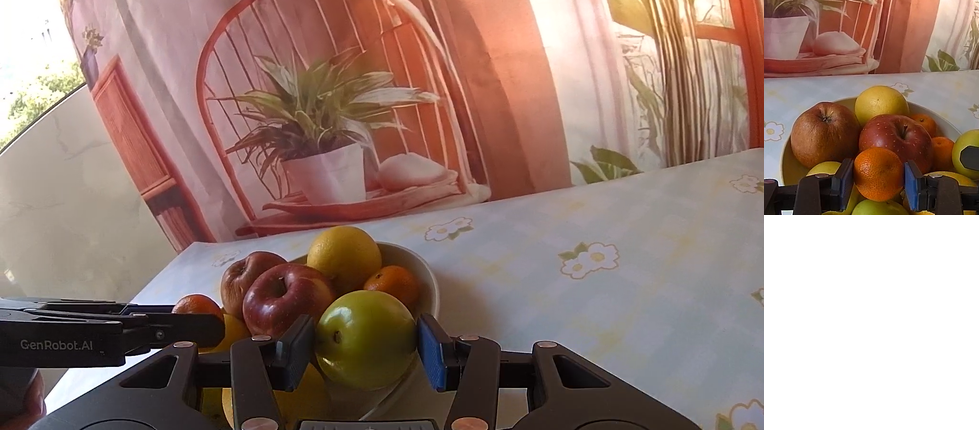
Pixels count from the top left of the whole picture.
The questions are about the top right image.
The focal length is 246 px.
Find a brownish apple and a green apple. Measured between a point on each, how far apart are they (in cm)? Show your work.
Brownish apple: at (825, 134), depth ≈ 19.5 cm
Green apple: at (976, 144), depth ≈ 19.5 cm
Offset across the image ≈ 12.6 cm
Depth offset = 19.5 - 19.5 = 0.0 cm
Distance = √(offset across the image² + depth offset²) = √(12.6² + 0.0²) = 12.6 cm
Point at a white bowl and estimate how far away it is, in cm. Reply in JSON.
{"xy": [945, 121], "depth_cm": 27.9}
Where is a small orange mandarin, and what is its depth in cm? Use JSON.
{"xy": [878, 173], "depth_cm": 14.0}
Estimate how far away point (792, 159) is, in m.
0.209
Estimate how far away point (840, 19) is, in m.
0.412
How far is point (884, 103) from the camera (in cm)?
24.4
